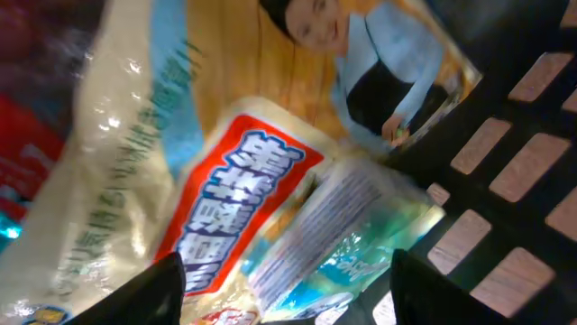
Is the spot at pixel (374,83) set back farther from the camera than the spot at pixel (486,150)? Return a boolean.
False
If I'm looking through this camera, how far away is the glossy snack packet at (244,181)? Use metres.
0.101 m
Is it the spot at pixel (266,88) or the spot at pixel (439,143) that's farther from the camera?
The spot at pixel (439,143)
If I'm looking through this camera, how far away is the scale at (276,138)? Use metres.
I can't find the scale in this picture.
